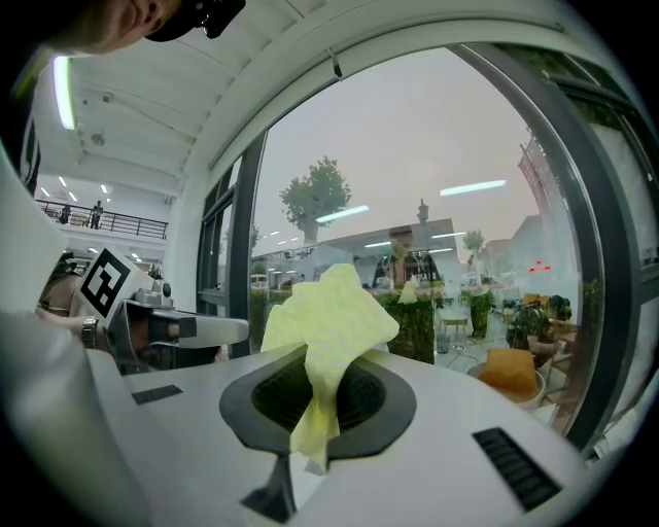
Question: Is the spot at pixel 233,215 nearer to the point the photo was taken from than the spot at pixel 221,200?
A) Yes
B) No
Answer: A

Question: Compute the norm of the vector from the spot at pixel 221,200 to the spot at pixel 216,177.
A) 1795mm
B) 860mm
C) 412mm
D) 3747mm
Answer: C

Question: How much further away from here is the spot at pixel 206,270 than the spot at pixel 263,322?
A) 617mm
B) 205mm
C) 356mm
Answer: C

Question: Tell me the distance from the viewpoint to the spot at pixel 216,177.
A) 830mm
B) 1184mm
C) 582mm
Answer: B

Question: distance from the spot at pixel 253,275 to the spot at pixel 233,215?
A) 398mm
B) 721mm
C) 1307mm
Answer: A

Question: What is the distance between the camera and the spot at pixel 201,197?
A) 2611mm
B) 1357mm
Answer: B

Question: In this picture, how far from the camera is the spot at pixel 253,275?
A) 7717mm
B) 3808mm
C) 928mm
D) 1880mm
Answer: C

